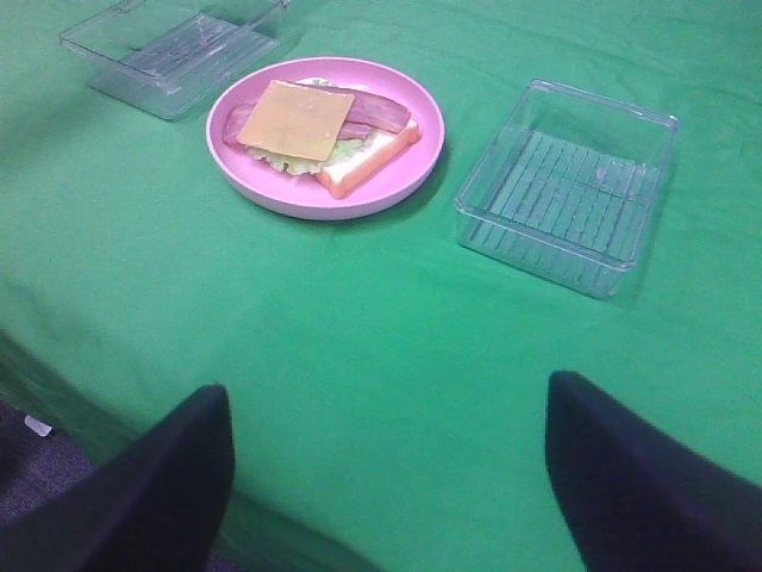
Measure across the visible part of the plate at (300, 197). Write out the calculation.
Real size ~ 19.8 cm
Edge pixels: (207, 137), (443, 137)
Size in the image = 443 - 207 = 236 px
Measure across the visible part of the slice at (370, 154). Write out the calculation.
Real size ~ 2.4 cm
Edge pixels: (363, 145), (380, 168)
Size in the image = sqrt((380 - 363)**2 + (168 - 145)**2) = 29 px
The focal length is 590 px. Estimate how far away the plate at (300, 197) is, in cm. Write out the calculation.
Distance = focal length * real size / size in the image = 590 * 19.8 / 236 = 49.5 cm
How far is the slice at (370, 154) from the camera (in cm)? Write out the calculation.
Distance = focal length * real size / size in the image = 590 * 2.4 / 29 = 48.8 cm
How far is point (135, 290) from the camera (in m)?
0.429
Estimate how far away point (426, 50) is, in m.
0.646
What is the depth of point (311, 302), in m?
0.428
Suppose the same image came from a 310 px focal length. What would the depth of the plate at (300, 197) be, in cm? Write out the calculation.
Distance = focal length * real size / size in the image = 310 * 19.8 / 236 = 26.0 cm
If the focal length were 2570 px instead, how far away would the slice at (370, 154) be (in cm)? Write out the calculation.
Distance = focal length * real size / size in the image = 2570 * 2.4 / 29 = 212.7 cm
